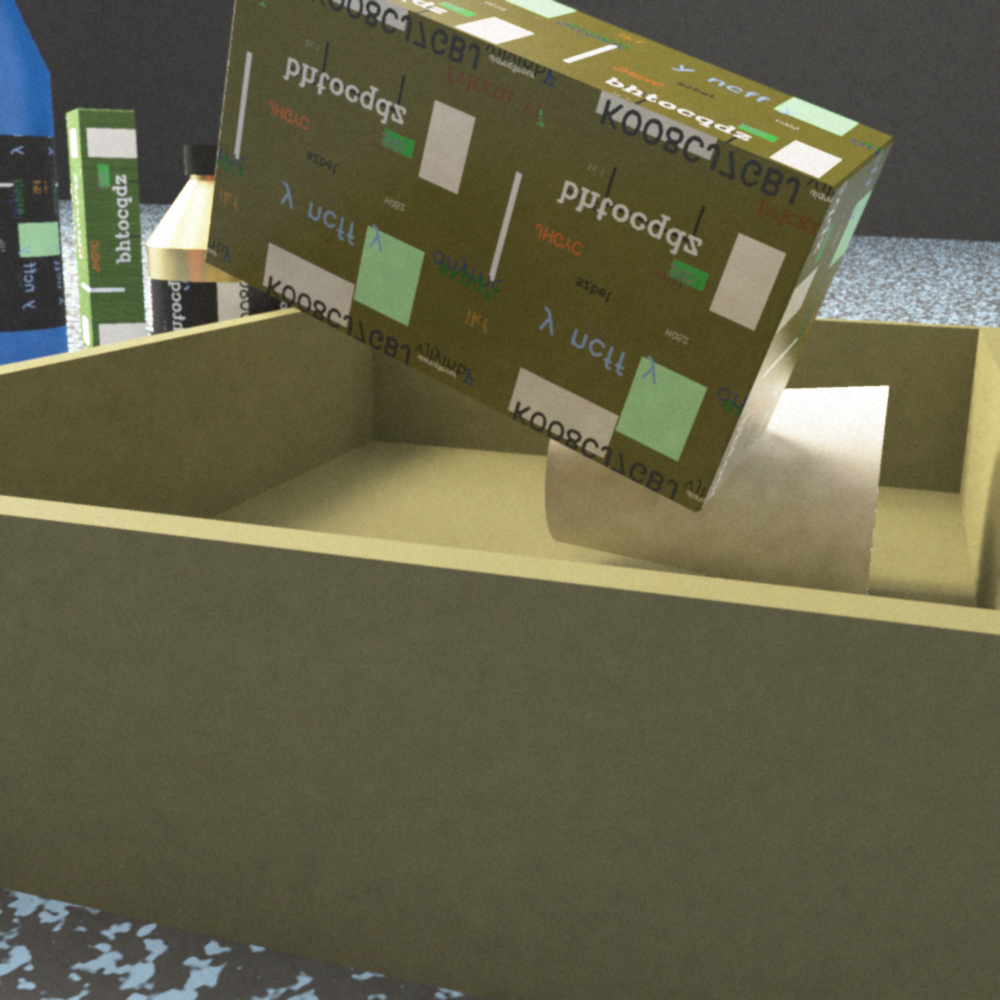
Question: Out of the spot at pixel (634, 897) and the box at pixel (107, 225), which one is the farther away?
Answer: the box at pixel (107, 225)

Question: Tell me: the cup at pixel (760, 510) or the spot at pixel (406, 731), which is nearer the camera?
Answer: the spot at pixel (406, 731)

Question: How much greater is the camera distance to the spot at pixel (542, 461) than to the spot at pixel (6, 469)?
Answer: approximately 22.0 cm

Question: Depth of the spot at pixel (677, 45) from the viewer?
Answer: approximately 336.1 cm

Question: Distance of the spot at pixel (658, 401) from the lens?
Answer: approximately 31.7 cm

